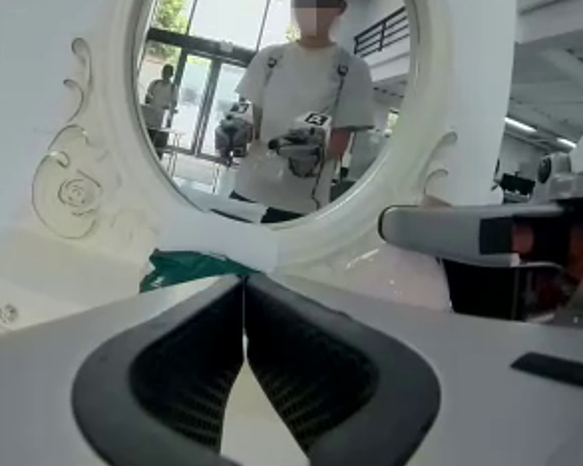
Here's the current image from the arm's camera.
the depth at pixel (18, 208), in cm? 36.3 centimeters.
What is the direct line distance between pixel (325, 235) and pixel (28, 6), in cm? ~57.9 centimeters
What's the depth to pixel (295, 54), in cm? 39.7 centimeters or so.
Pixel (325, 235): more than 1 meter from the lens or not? no
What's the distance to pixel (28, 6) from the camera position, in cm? Roughly 24.8 centimeters.
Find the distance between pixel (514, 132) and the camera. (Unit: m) I'd estimate 3.668 meters.
